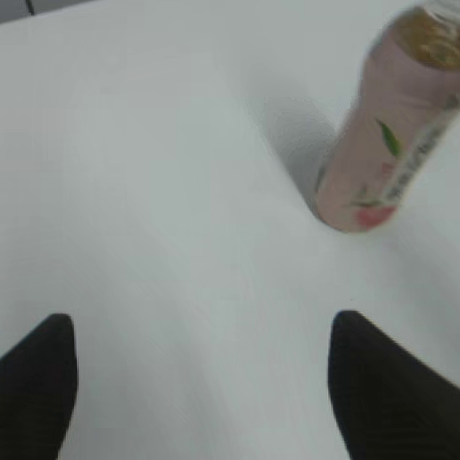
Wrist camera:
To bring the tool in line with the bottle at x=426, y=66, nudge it right.
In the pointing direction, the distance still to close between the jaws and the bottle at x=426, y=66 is 0.159 metres.
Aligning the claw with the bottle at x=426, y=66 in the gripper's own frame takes 0.115 metres to the right and 0.051 metres up.
